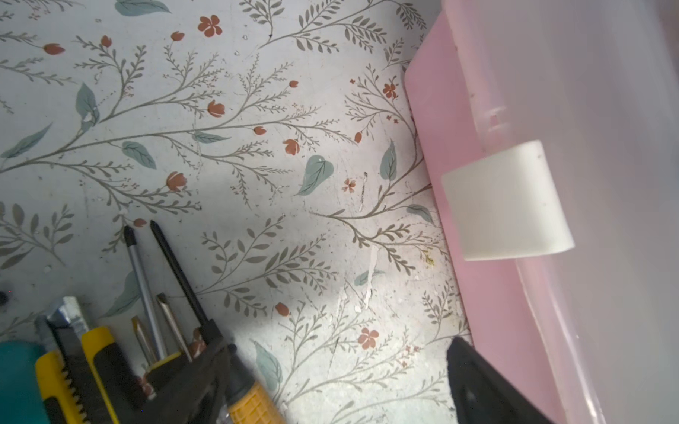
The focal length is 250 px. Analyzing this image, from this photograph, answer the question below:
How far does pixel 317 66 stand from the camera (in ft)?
0.646

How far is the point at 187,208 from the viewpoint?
159 mm

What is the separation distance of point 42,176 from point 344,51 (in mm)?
213

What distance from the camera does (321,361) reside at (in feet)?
0.544

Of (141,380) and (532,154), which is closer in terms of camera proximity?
(532,154)

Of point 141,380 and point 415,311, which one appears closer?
point 141,380

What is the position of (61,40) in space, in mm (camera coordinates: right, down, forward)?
(-175, -101, 155)

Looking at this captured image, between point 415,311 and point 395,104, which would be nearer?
point 415,311

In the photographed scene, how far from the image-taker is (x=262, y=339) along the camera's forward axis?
159 millimetres

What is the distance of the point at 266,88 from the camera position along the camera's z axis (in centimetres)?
18.4

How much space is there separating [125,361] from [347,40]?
0.829 ft

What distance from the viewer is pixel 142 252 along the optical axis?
150 mm

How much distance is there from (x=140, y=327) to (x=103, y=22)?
0.185 meters

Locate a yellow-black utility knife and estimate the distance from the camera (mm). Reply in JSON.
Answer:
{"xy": [76, 365], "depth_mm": 129}

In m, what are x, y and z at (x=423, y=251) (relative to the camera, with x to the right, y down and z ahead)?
(0.064, 0.028, 0.193)

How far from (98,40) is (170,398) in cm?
21.0

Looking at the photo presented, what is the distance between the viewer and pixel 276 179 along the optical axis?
0.176 meters

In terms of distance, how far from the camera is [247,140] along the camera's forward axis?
0.574ft
